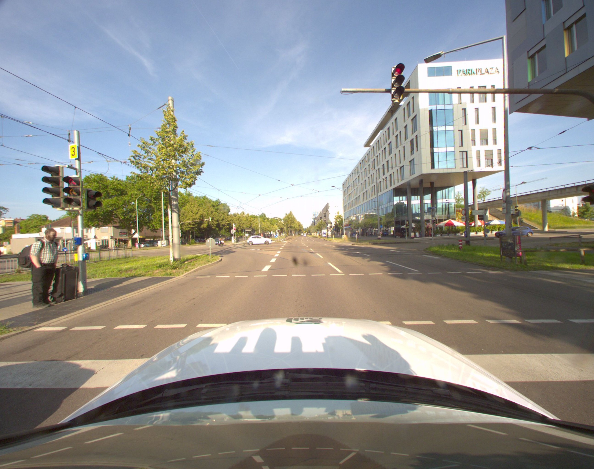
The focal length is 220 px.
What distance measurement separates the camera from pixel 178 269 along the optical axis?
32.1 ft

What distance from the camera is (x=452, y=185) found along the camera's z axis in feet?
155

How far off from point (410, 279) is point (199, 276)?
7.49m

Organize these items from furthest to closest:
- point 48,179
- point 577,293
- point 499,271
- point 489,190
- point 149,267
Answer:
point 489,190, point 149,267, point 499,271, point 48,179, point 577,293

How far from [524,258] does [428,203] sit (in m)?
42.7

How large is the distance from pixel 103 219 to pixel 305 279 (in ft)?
188

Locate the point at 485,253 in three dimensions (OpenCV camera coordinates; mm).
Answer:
(10267, 1140, 12361)

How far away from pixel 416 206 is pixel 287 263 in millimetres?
45763

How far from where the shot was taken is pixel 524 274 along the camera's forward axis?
7.46 metres

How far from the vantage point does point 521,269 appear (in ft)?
26.6

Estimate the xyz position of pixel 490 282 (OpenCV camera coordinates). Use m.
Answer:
(5.46, 1.41, 6.41)

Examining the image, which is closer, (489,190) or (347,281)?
(347,281)

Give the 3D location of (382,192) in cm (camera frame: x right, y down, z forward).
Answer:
(2013, -1005, 5506)

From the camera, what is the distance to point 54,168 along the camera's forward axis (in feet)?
18.7

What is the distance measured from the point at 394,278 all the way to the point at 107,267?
14.5 m

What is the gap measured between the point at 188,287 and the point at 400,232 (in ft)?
154

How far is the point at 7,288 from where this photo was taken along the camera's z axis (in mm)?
7243

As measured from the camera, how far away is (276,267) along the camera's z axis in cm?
1009

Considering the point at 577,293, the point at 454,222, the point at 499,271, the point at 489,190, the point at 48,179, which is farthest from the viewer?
the point at 489,190

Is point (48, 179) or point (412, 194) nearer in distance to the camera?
point (48, 179)

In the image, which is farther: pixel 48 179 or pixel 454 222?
pixel 454 222

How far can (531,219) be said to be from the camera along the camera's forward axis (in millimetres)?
48589

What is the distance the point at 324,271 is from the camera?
28.5ft
